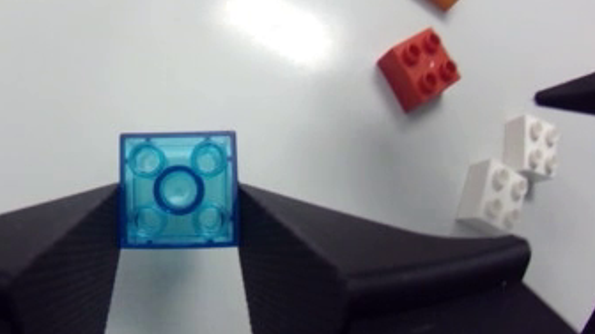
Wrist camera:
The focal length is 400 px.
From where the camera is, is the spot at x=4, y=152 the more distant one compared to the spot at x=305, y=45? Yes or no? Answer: No
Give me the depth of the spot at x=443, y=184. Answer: 20.6 cm
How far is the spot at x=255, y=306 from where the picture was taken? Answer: 9.0 cm
